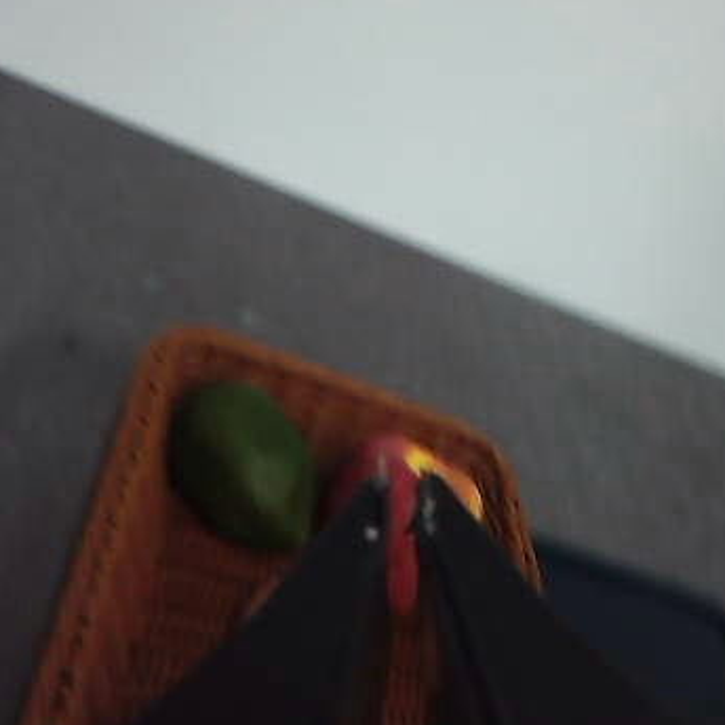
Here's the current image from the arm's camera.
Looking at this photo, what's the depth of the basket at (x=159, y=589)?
I'd estimate 39.6 cm.

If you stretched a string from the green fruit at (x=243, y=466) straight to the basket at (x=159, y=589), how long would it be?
Straight line: 5.9 cm.

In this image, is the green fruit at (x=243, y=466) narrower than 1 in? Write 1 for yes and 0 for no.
0

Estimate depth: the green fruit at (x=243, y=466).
About 40.9 cm.

